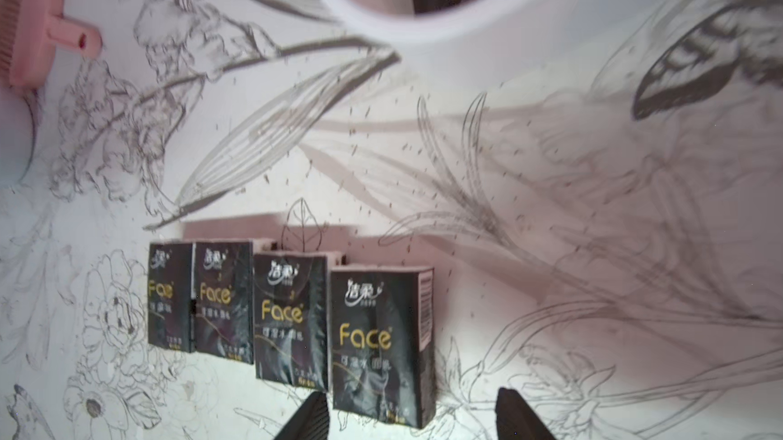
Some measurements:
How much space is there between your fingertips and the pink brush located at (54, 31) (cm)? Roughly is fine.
44 centimeters.
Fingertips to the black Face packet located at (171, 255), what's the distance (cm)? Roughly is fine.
18 centimeters.
